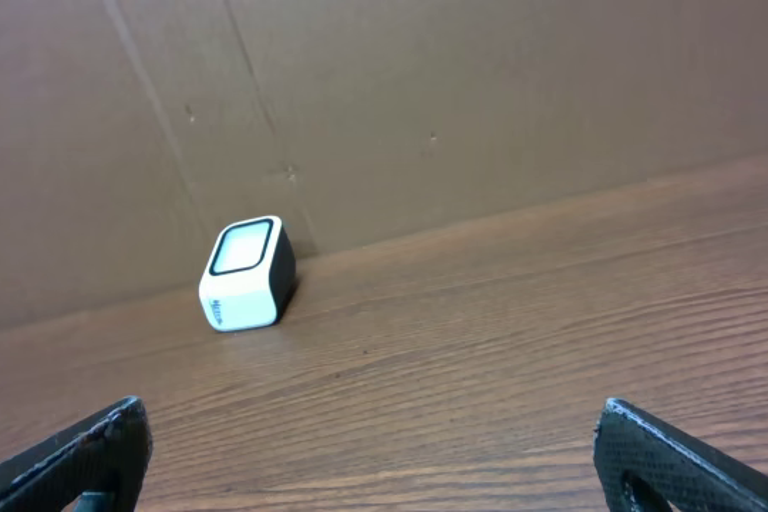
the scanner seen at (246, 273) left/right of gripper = left
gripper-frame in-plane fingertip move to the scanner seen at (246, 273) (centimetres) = 14 to the left, 16 down
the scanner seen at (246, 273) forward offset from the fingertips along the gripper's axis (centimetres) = 38
